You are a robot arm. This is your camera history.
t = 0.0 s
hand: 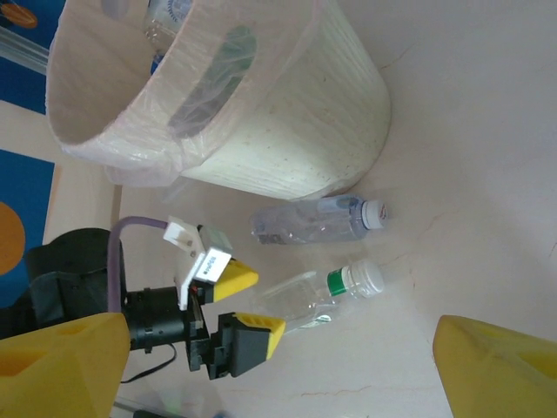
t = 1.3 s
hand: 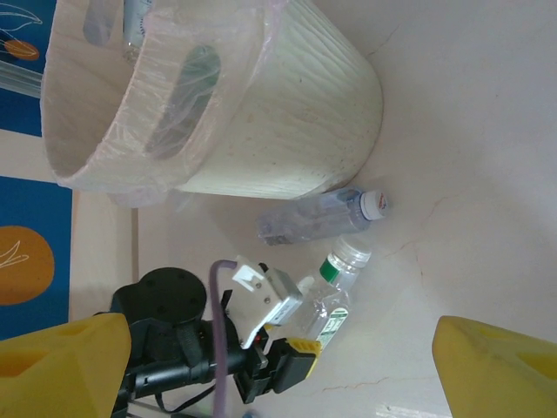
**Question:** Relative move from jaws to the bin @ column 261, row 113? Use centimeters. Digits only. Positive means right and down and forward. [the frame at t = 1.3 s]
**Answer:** -1.6, -1.8, 20.7

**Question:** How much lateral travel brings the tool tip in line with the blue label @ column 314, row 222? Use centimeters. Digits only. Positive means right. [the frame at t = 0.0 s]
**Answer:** 4.0

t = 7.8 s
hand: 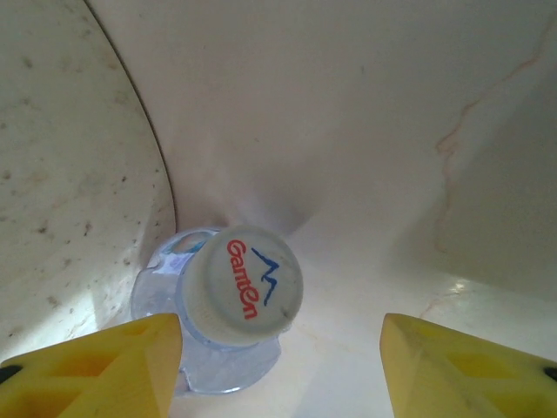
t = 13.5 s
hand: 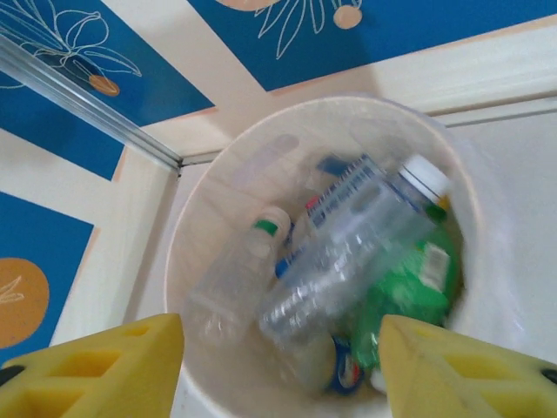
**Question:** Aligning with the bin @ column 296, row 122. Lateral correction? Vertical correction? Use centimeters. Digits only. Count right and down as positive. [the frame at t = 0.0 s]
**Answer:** 1.3, -0.7

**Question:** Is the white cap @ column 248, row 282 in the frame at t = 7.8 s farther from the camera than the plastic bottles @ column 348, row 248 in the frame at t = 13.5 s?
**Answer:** No

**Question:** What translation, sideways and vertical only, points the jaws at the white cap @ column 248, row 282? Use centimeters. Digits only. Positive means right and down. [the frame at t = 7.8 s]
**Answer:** -0.9, -1.6

